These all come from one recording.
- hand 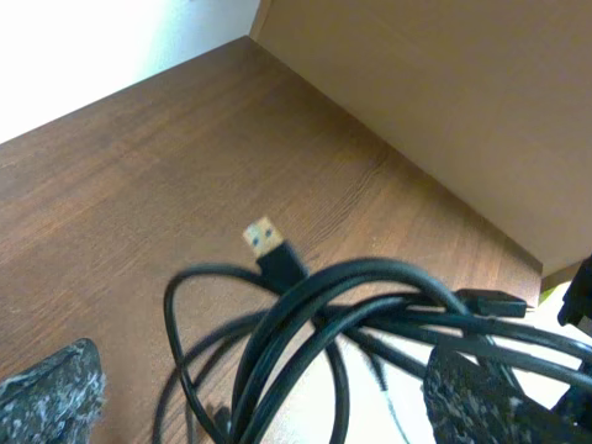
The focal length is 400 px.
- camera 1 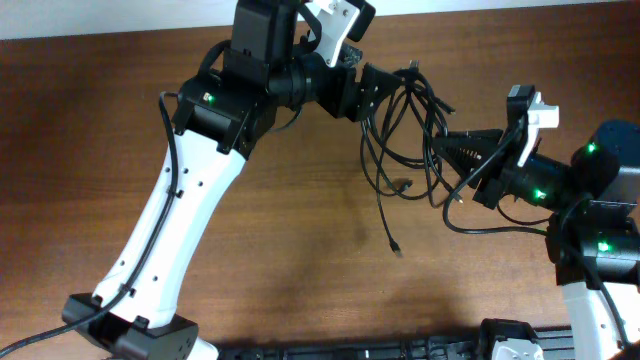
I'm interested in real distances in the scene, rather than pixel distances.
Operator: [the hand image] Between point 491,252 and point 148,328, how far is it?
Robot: about 66 cm
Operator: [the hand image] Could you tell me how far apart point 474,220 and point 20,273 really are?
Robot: about 79 cm
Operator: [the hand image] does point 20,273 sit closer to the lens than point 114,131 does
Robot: yes
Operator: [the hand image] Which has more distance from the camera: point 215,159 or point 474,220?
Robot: point 474,220
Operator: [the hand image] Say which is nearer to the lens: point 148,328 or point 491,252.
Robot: point 148,328
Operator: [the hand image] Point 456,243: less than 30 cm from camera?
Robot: no
